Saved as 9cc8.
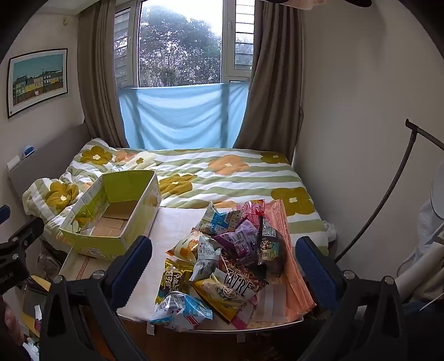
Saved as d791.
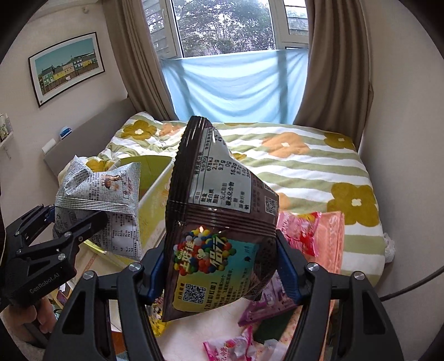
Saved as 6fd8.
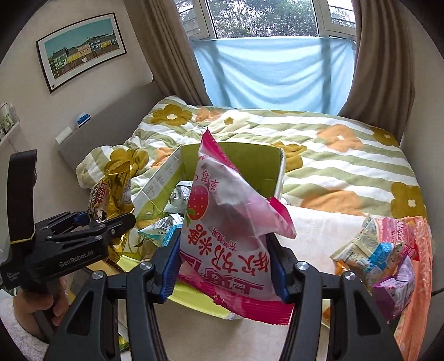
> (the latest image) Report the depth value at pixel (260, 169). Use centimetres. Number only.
34.8
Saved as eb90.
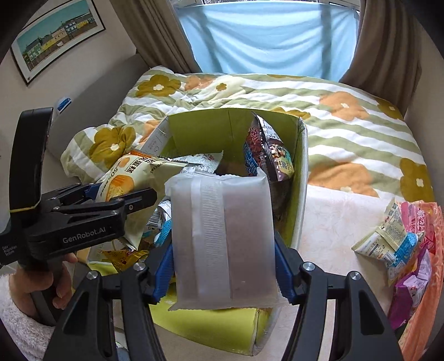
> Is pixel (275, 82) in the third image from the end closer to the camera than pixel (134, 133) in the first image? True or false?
true
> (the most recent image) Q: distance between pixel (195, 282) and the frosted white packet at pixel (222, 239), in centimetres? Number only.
3.0
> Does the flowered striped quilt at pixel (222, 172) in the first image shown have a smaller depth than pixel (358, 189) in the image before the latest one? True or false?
false
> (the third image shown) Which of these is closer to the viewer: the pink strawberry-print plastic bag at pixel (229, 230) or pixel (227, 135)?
pink strawberry-print plastic bag at pixel (229, 230)
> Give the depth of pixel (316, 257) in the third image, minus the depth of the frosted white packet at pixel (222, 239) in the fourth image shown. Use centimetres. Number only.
17.0
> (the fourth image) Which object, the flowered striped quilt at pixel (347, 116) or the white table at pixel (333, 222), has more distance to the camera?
flowered striped quilt
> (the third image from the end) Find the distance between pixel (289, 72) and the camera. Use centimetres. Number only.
102.9
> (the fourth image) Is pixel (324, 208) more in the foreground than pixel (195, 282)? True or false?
false
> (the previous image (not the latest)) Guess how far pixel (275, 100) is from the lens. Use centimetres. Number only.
122.4
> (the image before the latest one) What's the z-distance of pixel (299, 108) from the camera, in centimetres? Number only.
118.2
